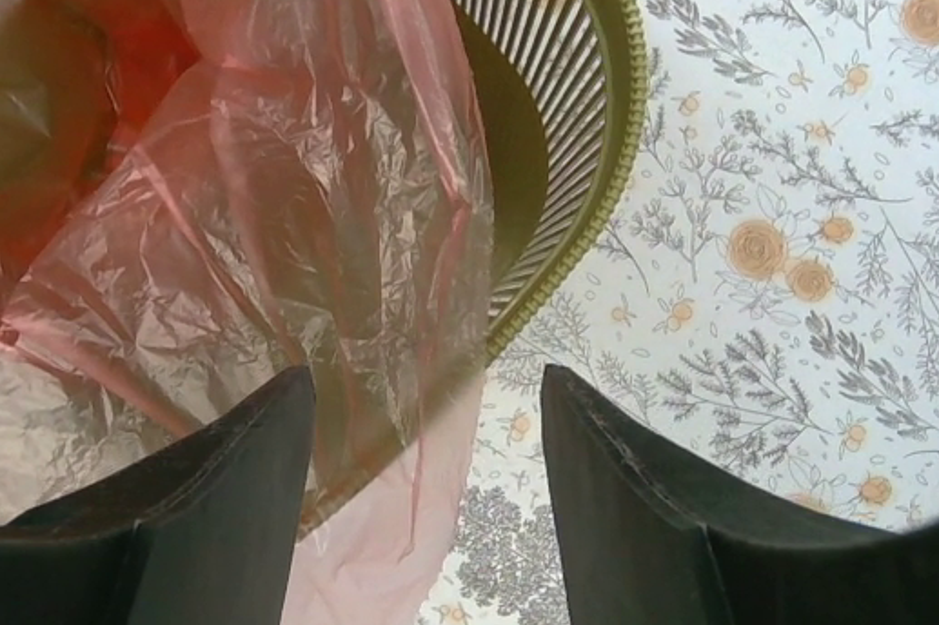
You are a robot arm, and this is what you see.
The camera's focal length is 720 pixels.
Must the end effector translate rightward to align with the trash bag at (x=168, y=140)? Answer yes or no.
No.
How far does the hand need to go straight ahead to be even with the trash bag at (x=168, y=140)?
70 millimeters.
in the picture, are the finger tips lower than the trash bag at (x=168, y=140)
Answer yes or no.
Yes.
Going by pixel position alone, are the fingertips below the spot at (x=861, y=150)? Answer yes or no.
Yes.
